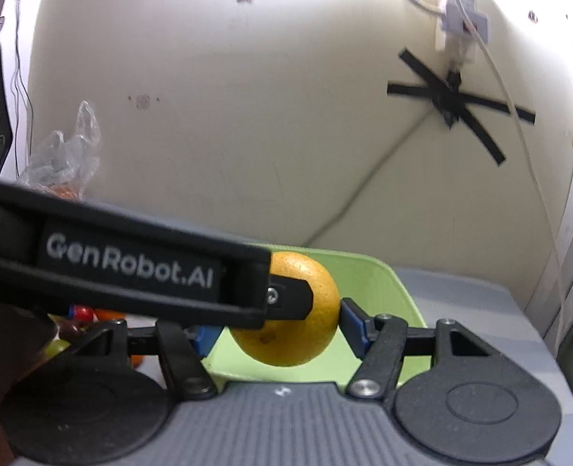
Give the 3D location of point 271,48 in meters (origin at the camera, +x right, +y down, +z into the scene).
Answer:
(-0.020, -0.265, 0.352)

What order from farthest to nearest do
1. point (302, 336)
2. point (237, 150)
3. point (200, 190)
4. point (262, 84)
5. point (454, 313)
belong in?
1. point (200, 190)
2. point (237, 150)
3. point (262, 84)
4. point (454, 313)
5. point (302, 336)

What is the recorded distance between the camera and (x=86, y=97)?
1.550 ft

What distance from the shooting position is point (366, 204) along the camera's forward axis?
1.274ft

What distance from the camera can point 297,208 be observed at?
42.1cm

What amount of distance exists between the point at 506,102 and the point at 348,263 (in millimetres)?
321

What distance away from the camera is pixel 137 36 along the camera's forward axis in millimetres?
397

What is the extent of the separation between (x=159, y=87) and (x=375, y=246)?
1.459 feet

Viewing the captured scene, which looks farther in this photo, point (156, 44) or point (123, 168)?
point (123, 168)

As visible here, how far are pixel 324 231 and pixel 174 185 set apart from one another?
0.270 m

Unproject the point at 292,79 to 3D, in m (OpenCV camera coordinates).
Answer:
(0.009, -0.214, 0.361)

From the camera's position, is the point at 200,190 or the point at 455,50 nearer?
the point at 455,50

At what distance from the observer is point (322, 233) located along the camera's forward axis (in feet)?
1.380

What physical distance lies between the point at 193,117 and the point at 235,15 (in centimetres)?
18.2

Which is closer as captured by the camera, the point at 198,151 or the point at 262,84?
the point at 262,84

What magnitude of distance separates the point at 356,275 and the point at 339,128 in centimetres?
20.8

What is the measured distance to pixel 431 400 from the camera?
0.048m

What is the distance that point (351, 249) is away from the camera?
415 millimetres

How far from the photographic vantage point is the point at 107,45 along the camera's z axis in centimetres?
41.8

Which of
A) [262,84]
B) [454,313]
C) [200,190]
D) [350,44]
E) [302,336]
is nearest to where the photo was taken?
[302,336]

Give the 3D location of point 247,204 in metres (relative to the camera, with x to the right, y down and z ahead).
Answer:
(-0.061, -0.044, 0.442)

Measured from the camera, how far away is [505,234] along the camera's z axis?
335mm

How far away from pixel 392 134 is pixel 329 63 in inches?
5.08
